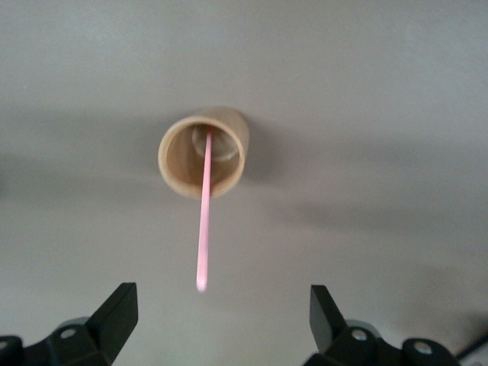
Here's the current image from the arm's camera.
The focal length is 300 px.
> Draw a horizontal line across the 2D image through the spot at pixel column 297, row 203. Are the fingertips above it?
no
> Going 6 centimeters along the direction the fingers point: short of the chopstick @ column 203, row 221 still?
yes
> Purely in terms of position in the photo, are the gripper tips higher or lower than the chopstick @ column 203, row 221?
lower
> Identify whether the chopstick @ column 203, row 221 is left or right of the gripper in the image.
left
